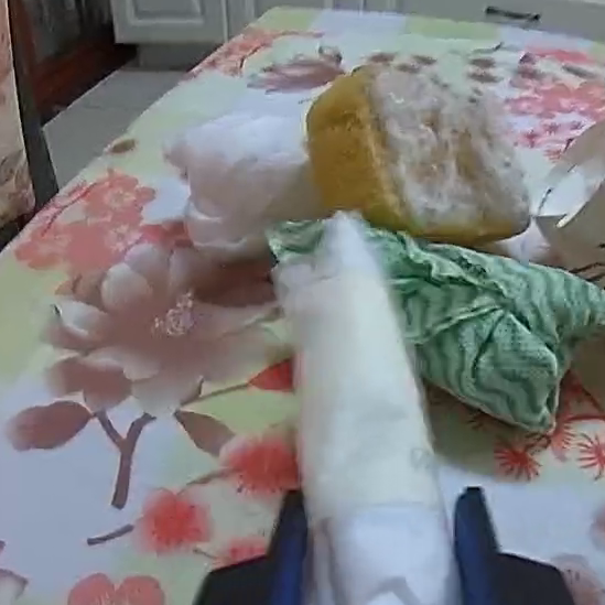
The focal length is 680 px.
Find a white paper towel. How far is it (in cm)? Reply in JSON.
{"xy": [385, 592], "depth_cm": 9.4}
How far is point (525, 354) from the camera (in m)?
0.153
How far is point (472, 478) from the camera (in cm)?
16.1
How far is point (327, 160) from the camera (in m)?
0.182
